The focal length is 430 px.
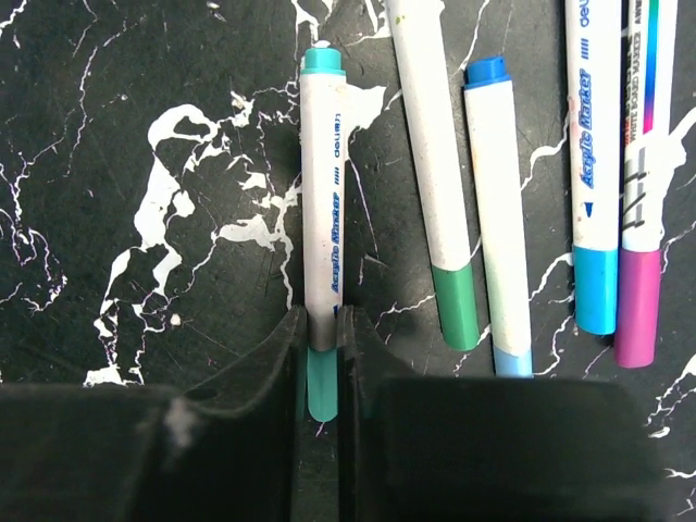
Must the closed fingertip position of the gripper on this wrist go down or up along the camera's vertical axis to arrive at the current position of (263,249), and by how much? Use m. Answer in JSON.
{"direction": "up", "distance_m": 0.022}

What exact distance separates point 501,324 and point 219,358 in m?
0.102

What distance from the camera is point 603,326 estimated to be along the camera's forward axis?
13.9cm

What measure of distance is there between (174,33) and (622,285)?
158 millimetres

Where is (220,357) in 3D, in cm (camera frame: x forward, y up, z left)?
(15.9, -3.4, 4.8)

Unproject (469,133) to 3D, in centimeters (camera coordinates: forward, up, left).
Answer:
(13.0, 4.0, -3.7)

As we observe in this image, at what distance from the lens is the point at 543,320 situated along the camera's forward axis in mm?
150

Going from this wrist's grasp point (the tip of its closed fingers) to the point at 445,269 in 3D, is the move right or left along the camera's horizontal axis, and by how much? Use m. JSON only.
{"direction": "right", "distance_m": 0.039}

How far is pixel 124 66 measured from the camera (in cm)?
12.6

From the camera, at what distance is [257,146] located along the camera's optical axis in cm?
13.3

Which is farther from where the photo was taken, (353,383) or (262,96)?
(262,96)

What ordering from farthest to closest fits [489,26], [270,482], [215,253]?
1. [215,253]
2. [489,26]
3. [270,482]

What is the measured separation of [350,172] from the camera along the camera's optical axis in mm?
135

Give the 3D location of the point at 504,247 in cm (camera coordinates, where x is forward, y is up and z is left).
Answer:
(13.3, 0.5, -4.8)

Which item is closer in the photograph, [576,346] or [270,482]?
[270,482]

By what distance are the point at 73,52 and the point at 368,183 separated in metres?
0.096

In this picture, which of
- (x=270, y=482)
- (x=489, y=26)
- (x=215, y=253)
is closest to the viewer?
(x=270, y=482)

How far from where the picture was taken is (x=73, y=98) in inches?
5.11

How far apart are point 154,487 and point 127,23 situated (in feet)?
0.445

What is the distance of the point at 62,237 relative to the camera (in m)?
0.145

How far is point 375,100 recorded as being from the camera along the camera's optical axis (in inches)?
5.03

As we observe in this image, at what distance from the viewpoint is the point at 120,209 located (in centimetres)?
14.1

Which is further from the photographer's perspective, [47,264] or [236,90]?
[47,264]

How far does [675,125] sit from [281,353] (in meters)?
0.133

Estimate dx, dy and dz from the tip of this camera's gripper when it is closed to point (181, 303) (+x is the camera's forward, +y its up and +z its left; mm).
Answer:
(3, 3, 52)

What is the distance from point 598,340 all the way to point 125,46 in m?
0.183

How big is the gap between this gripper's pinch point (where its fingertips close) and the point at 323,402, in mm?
32
